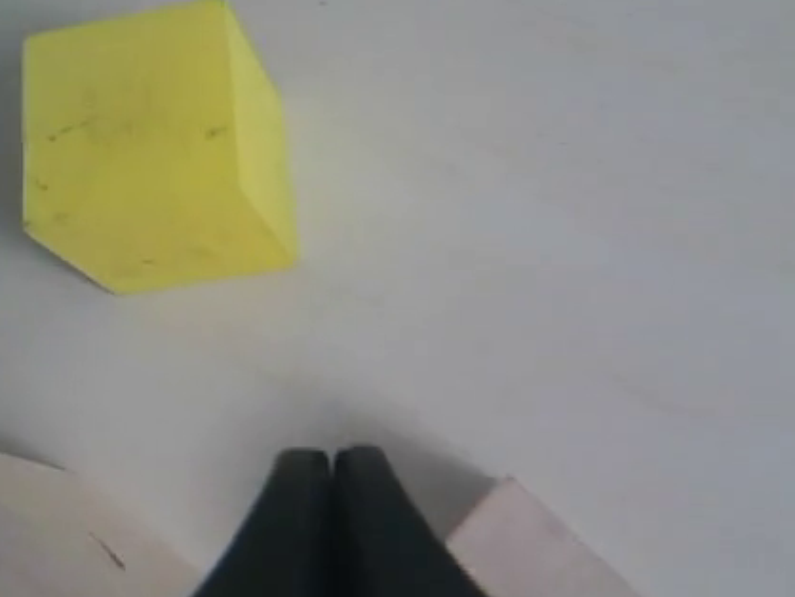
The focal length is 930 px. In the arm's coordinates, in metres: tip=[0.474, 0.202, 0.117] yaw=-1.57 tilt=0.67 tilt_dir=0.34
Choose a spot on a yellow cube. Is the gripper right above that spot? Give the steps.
Yellow cube: at (156, 172)
Where the gripper would land: (447, 523)
Gap right in the image ≈ -0.067 m
Gap up in the image ≈ 0.085 m
Image right, in the arm's axes = (cos(yaw), sin(yaw)) = (cos(-1.57), sin(-1.57)) = (0.001, -1.000)
Image up, in the arm's axes = (-sin(yaw), cos(yaw)) = (1.000, 0.001)
Move = gap right × image right + gap up × image up = -0.067 × (0.001, -1.000) + 0.085 × (1.000, 0.001) = (0.085, 0.067) m
New position = tip + move = (0.474, 0.202) + (0.085, 0.067) = (0.559, 0.269) m
Length of the move = √(0.085² + 0.067²) = 0.108 m
Lined up (within 0.02 m)? 0.108 ≥ 0.02, so no
